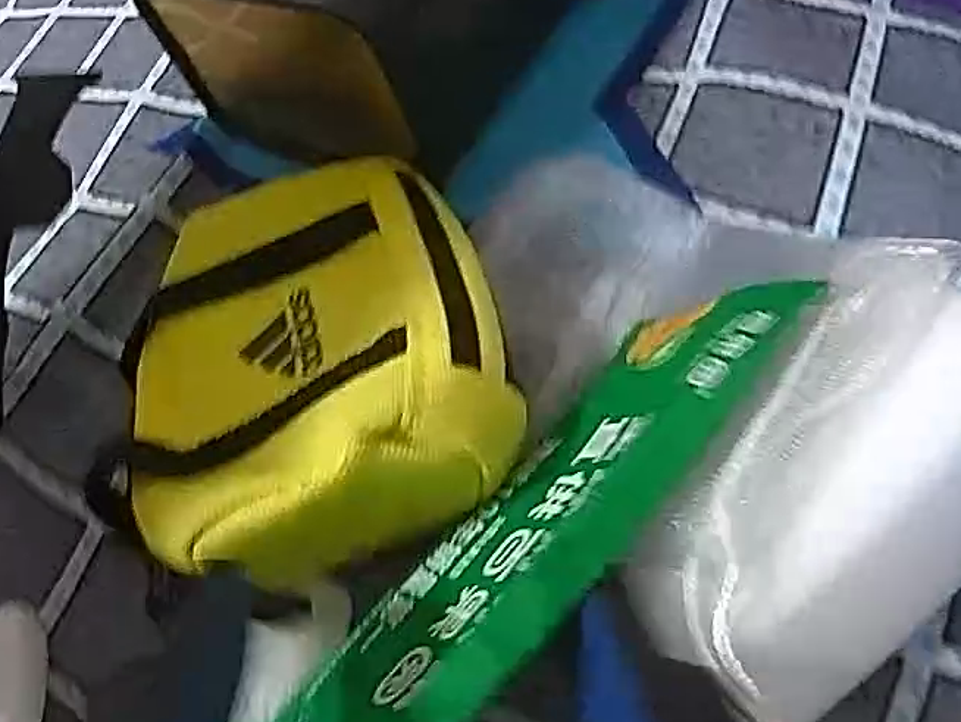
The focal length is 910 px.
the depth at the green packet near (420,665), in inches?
I'd say 4.8 in.
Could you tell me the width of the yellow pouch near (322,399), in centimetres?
Around 7.5 cm, I'd say.
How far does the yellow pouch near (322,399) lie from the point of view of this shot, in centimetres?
15.7 cm, roughly.
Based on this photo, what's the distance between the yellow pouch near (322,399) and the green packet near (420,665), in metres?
Somewhere around 0.053 m.
